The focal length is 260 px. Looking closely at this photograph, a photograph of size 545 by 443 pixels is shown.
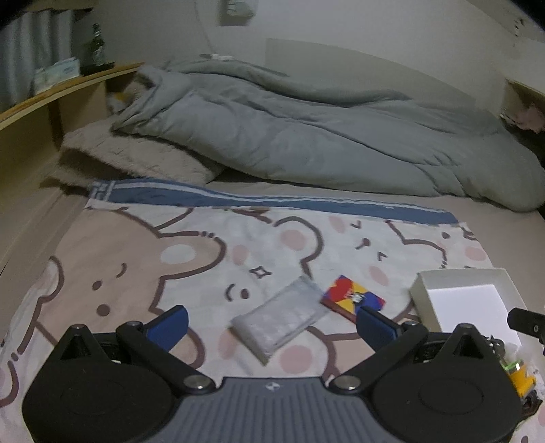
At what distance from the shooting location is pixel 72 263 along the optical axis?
0.353m

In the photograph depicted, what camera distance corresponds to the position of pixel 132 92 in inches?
21.34

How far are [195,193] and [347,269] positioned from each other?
1.193 feet

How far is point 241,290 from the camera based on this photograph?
0.390 m

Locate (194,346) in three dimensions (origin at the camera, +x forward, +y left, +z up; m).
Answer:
(0.303, 0.107, -0.168)

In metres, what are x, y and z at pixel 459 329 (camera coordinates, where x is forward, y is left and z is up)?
(0.072, -0.073, -0.040)

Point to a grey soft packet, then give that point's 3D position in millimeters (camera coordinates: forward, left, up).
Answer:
[283, 315], at (334, -15, -130)

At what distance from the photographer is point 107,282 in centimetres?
35.6

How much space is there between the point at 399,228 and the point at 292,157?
324mm

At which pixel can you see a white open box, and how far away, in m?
(423, 290), 0.355 m

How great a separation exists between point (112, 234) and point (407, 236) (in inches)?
24.56

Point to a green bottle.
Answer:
[95,47]

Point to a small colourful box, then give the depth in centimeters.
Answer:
(353, 297), 37.1 centimeters

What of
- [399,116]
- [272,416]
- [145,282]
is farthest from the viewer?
[399,116]

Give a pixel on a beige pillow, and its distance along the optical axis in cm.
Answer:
(136, 157), 52.2 cm

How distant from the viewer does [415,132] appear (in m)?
0.726

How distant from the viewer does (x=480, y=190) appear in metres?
0.708

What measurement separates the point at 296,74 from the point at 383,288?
3.206 ft

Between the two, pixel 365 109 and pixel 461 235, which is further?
pixel 365 109

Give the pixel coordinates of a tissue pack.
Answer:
[58,73]

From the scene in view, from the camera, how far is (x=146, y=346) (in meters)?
0.071

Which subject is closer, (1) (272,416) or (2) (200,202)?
(1) (272,416)

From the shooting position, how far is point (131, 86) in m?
0.559
